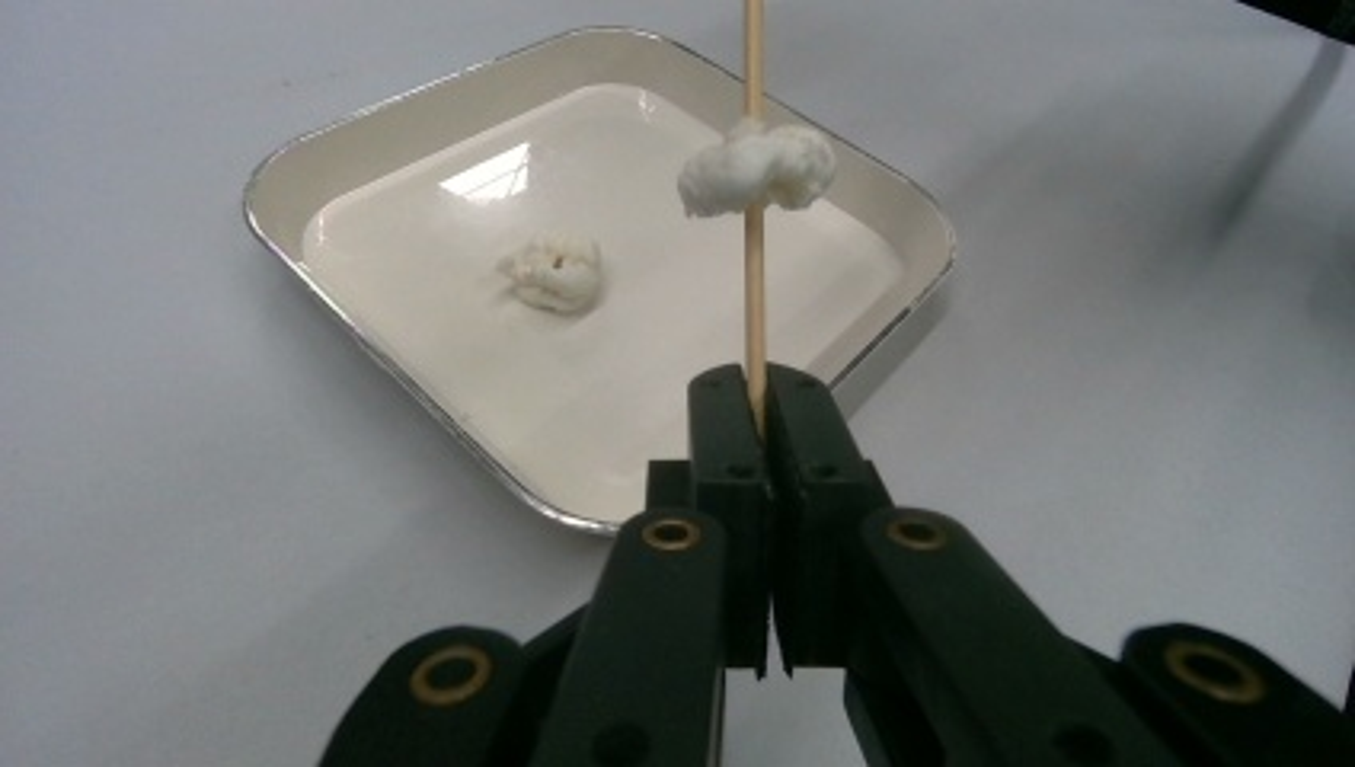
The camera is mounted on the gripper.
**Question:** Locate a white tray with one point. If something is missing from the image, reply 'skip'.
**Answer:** 385,110

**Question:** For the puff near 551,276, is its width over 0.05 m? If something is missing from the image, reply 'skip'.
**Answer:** no

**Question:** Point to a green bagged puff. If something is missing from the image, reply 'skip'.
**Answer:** skip

